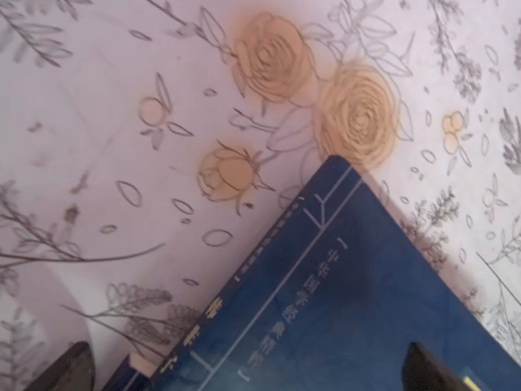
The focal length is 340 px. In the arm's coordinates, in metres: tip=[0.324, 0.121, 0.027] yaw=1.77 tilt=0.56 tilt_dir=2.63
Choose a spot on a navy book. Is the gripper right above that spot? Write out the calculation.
Navy book: pixel (266, 384)
Where the gripper would land: (224, 328)
Offset right in the image ≈ 0.005 m
Offset up in the image ≈ -0.008 m
Image right, in the arm's axes = (cos(yaw), sin(yaw)) = (cos(1.77), sin(1.77)) = (-0.198, 0.980)
Image up, in the arm's axes = (-sin(yaw), cos(yaw)) = (-0.980, -0.198)
Move = offset right × image right + offset up × image up = 0.005 × (-0.198, 0.980) + (-0.008) × (-0.980, -0.198) = (0.007, 0.006) m
Goal = tip + move = (0.324, 0.121) + (0.007, 0.006) = (0.331, 0.127) m
Length of the move = √(0.007² + 0.006²) = 0.009 m
Lined up (within 0.02 m)? 0.009 < 0.02, so yes
